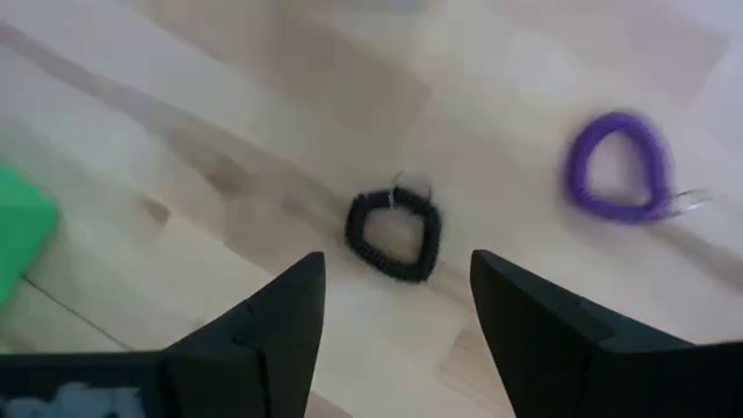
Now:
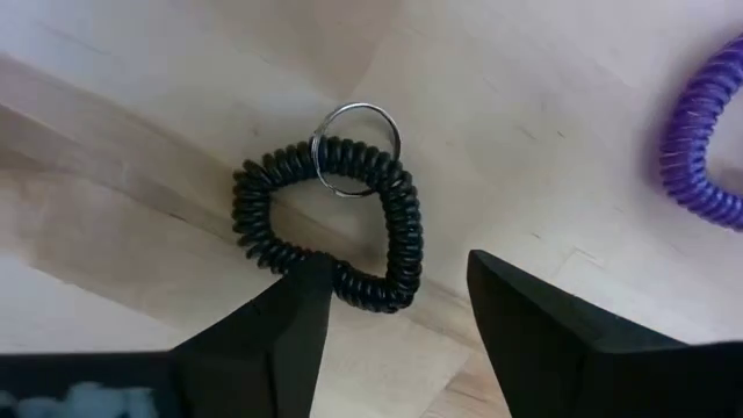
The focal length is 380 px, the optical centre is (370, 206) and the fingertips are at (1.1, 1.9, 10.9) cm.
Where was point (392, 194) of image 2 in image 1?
[428, 214]
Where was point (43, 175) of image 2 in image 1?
[241, 196]
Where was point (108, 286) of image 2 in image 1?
[263, 260]
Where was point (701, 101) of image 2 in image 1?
[583, 147]
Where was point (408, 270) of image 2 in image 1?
[430, 259]
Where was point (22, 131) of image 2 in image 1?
[235, 172]
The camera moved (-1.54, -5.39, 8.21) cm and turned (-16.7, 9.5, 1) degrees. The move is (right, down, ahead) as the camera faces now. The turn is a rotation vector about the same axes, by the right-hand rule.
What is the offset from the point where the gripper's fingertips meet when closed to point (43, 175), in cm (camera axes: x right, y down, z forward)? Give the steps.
Match in image 1: (241, 196)
Lens distortion: small
Corrected for the turn = (241, 196) rotated by (16.7, -9.5, -1) degrees = (155, 79)
Disparity in x = 155 - 43 = 112 px
Pixels from centre = 155 - 370 = -215 px
Depth = (focal length · move right - pixels from centre · move ahead) / disparity = (380 · (-1.54) - (-215) · 8.21) / 112 = (-585.2 - (-1765.15)) / 112 = 1179.95 / 112 = 10.5 cm
Right of the camera ≈ -9.2 cm
Down from the camera ≈ -0.8 cm
Offset = (right, down, depth) - fingertips = (-9.2, -0.8, 10.5) - (1.1, 1.9, 10.9) = (-10.3, -2.7, -0.4) cm
Between the fingers? no
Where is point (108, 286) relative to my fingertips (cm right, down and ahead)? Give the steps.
Match in image 1: (263, 260)
Lens distortion: small
Corrected for the turn = (263, 260) rotated by (16.7, -9.5, -1) degrees = (191, 151)
Disparity in y = 151 - 286 = -135 px
Pixels from centre = 151 - 206 = -55 px
Depth = (focal length · move down - pixels from centre · move ahead) / disparity = (380 · (-5.39) - (-55) · 8.21) / (-135) = (-2048.2 - (-451.55)) / (-135) = -1596.65 / (-135) = 11.8 cm
Right of the camera = (x - centre x) · depth / focal length = (108 - 370) · 11.8 / 380 = -8.1 cm
Down from the camera = (y - centre y) · depth / focal length = (286 - 206) · 11.8 / 380 = 2.5 cm
Offset = (right, down, depth) - fingertips = (-8.1, 2.5, 11.8) - (1.1, 1.9, 10.9) = (-9.2, 0.6, 0.9) cm
Between the fingers? no
